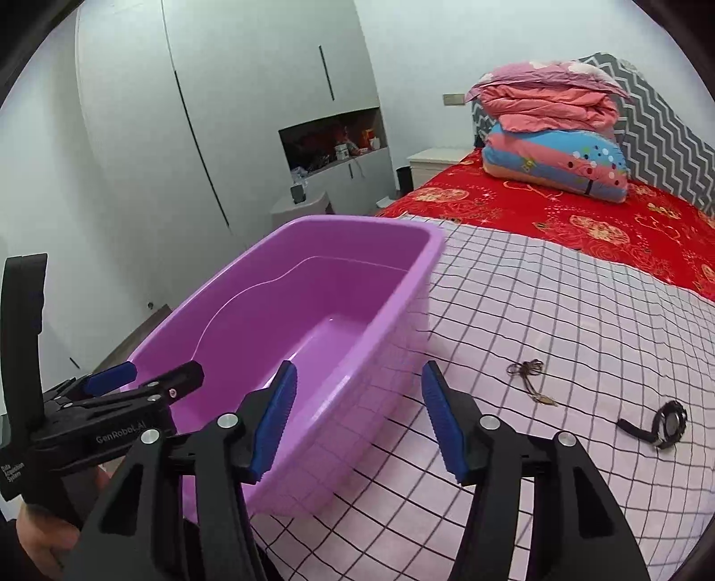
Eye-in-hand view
Prompt: Guess how far pixel x=311, y=489 is from the lens. Round it.
Response: around 21 centimetres

Prompt: Verify: pixel x=482, y=351 has smaller depth from the camera than pixel x=370, y=204. Write 1 for yes and 0 for no.
Response: 1

Prompt: whether pixel x=228, y=364 is farther from the viewer than pixel x=312, y=356
Write 1 for yes and 0 for no.
Response: 0

Prompt: How far into the scene is pixel x=222, y=147, counting from the camera? Round it.
Response: around 117 centimetres

Prompt: What distance separates pixel x=305, y=103 from the camera? Round it.
Response: around 141 centimetres

Prompt: Estimate the real-world distance between pixel x=305, y=103 and pixel x=370, y=204. Round it.
Response: around 102 centimetres

Prompt: Give an estimate of the distance between pixel x=482, y=351 and pixel x=228, y=364. Round it.
Response: around 37 centimetres

